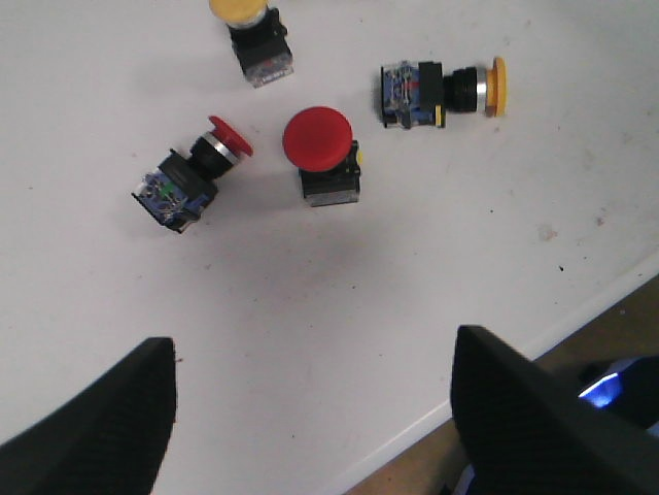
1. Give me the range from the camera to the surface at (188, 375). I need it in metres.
0.319 m
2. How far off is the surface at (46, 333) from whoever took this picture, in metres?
0.339 m
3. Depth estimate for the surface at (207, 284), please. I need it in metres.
0.333 m
